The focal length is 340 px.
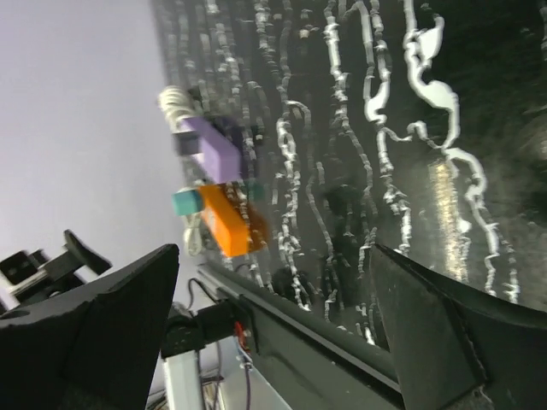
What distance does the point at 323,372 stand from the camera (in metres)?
0.35

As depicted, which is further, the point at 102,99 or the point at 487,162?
the point at 102,99

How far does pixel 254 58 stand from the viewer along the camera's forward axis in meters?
0.36

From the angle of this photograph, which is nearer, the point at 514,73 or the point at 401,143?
the point at 514,73

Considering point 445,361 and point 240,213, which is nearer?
point 445,361

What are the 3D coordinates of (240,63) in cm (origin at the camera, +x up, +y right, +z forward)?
(17.0, -4.3, 39.1)

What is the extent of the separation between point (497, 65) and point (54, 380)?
0.19m

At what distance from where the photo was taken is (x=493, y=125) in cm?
15.1

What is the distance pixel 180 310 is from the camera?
557 millimetres

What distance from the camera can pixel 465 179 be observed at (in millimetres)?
169

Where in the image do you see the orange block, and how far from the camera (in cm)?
(229, 224), 48.4 cm

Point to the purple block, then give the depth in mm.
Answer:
(214,149), 451 mm

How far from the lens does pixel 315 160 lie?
0.952ft

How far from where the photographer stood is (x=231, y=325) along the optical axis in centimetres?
59.0

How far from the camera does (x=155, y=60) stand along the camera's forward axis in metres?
0.83

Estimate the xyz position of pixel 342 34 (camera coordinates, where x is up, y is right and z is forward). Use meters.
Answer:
(0.120, 0.045, 0.229)

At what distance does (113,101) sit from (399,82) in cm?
77.8

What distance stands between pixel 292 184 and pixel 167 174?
1.939ft

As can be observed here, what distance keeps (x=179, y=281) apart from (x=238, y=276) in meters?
0.34
